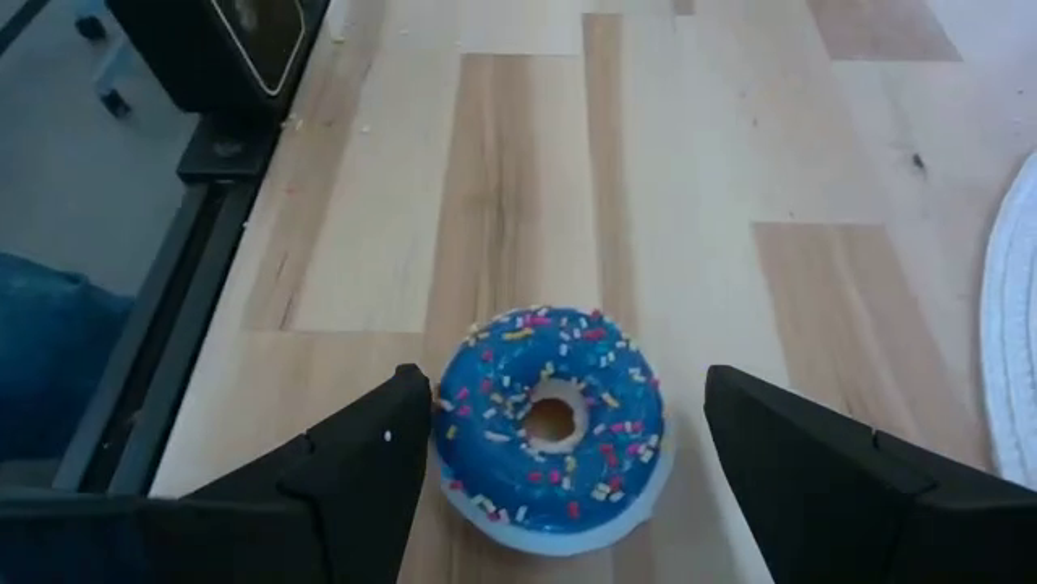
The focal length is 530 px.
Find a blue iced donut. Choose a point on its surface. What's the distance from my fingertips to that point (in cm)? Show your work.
Where the fingertips would meet: pixel (565, 387), depth ≈ 10.9 cm
Blue iced donut: pixel (545, 492), depth ≈ 9.2 cm
Forward = object depth - fingertip depth = 9.2 - 10.9 = -1.7 cm
Right of the fingertips ≈ -0.5 cm
Down from the fingertips ≈ 1.6 cm
Total distance = √(forward² + right² + down²) = √((-1.7)² + (-0.5)² + 1.6²) = 2.4 cm
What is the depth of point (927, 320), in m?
0.130
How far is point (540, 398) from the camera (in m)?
0.109
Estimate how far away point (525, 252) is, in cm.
14.1
